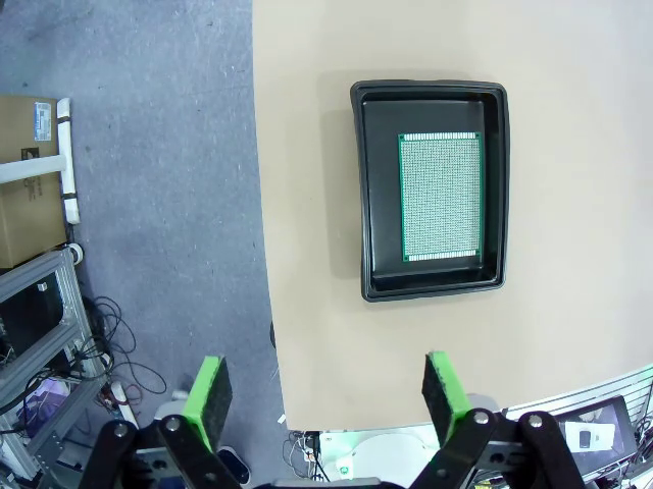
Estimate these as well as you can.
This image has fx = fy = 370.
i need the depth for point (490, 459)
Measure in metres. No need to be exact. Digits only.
0.09
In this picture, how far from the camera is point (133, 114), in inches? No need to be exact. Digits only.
44
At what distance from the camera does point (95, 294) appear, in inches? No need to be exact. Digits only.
52
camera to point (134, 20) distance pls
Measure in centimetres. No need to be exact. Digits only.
101
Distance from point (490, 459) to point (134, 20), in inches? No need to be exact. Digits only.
58
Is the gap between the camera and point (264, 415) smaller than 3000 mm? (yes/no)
yes
